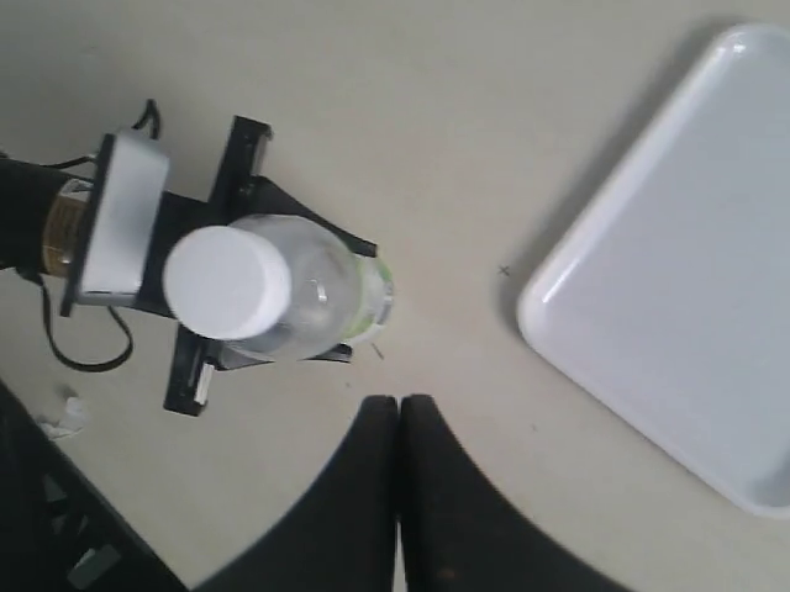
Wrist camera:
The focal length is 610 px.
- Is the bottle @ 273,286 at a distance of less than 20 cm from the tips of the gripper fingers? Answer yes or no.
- Yes
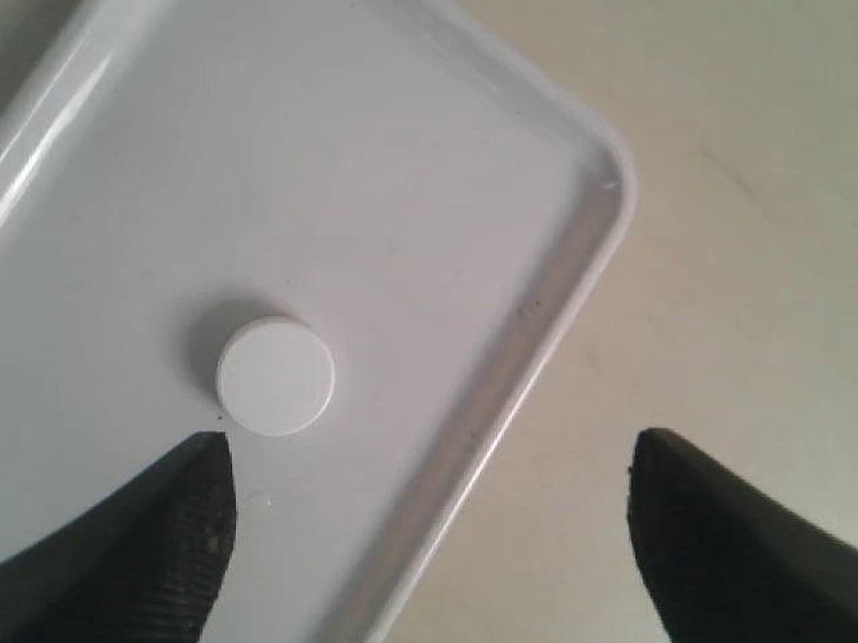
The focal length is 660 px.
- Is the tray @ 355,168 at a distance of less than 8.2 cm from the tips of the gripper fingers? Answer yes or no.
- No
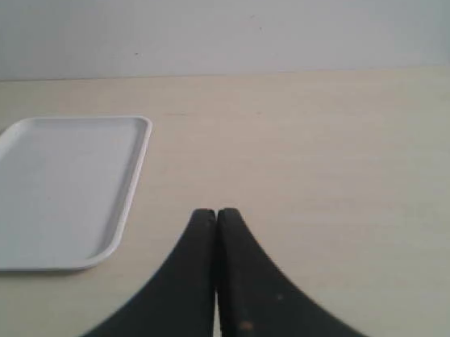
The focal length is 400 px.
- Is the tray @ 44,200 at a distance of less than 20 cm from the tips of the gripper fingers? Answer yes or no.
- No
